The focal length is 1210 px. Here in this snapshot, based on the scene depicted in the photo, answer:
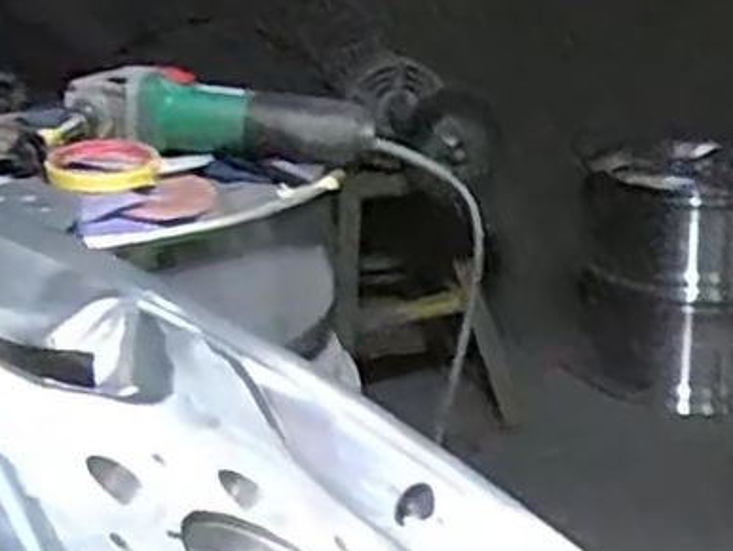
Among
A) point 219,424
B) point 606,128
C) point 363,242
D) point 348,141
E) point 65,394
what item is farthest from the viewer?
point 606,128

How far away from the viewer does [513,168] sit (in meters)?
2.224

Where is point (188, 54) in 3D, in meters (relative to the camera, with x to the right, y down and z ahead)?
(-0.343, -0.428, 2.314)

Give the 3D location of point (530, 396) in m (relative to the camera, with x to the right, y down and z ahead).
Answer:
(0.339, 0.249, 2.516)

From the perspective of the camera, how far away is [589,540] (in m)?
2.672

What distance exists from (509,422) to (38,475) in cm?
226.4

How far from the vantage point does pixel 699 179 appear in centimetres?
227.8

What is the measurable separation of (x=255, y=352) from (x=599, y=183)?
5.853 feet

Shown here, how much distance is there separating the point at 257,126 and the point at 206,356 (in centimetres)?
47.6

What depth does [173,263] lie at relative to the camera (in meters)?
0.854

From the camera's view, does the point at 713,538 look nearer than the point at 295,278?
No

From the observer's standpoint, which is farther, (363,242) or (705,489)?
(705,489)

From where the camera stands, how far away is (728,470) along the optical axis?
2674mm

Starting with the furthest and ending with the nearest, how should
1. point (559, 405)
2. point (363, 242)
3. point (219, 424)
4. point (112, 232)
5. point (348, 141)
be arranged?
point (559, 405), point (363, 242), point (348, 141), point (112, 232), point (219, 424)

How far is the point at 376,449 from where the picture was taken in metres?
0.588

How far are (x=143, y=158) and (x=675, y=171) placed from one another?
1.573 metres

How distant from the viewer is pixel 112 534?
0.318 m

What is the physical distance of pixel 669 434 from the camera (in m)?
2.626

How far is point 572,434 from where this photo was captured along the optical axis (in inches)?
101.50

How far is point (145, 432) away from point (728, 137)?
2.114 meters

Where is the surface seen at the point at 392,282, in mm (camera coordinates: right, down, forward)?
(44, 11, 2097)

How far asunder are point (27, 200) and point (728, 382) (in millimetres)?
1770

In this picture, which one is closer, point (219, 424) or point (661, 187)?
point (219, 424)
